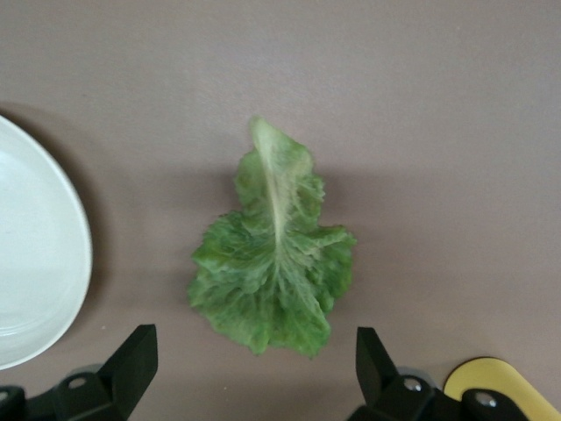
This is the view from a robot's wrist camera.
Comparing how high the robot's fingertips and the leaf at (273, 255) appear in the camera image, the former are lower.
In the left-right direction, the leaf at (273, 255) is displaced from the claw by 0.5 cm right.
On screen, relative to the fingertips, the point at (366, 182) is higher.
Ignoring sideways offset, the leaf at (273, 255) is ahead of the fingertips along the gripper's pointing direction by 8.0 cm.
